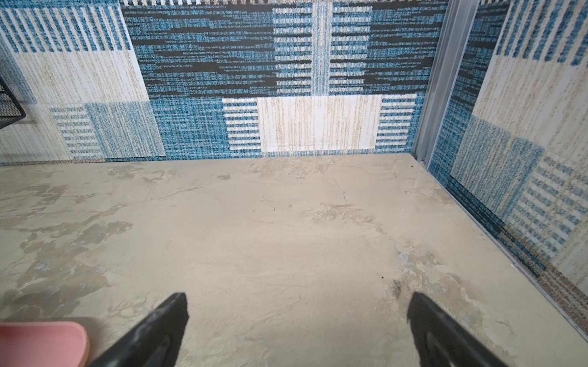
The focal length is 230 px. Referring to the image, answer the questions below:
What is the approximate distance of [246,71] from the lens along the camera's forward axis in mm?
431

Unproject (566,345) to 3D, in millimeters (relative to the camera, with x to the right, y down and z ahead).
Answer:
(229, 127, 189)

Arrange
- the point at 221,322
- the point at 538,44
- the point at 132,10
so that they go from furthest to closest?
the point at 132,10 → the point at 538,44 → the point at 221,322

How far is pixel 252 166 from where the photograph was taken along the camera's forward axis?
0.440m

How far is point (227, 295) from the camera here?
23.2 cm

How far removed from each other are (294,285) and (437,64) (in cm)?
44.2

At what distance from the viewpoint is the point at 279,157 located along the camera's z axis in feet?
1.534

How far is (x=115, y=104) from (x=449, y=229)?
0.614 metres

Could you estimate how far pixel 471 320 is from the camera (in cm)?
20.6

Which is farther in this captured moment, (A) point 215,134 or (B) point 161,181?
(A) point 215,134

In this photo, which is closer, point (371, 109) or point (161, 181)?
point (161, 181)

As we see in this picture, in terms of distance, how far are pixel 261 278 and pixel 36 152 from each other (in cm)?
58.7

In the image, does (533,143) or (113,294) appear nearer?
(113,294)

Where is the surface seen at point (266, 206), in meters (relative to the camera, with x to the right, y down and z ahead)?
(-0.041, 0.032, 0.343)

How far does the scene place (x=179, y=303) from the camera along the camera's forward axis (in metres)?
0.091

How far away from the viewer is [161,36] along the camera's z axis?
40.1cm

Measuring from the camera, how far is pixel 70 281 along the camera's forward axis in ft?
0.822

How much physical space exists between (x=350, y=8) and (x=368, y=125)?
0.667 feet

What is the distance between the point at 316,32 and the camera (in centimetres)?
40.2

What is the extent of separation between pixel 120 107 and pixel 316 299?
0.500 meters

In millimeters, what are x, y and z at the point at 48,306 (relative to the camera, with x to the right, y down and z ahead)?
(-239, 113, 229)

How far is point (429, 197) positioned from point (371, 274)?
181mm

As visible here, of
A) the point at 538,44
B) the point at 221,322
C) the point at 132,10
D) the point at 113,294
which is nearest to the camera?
the point at 221,322
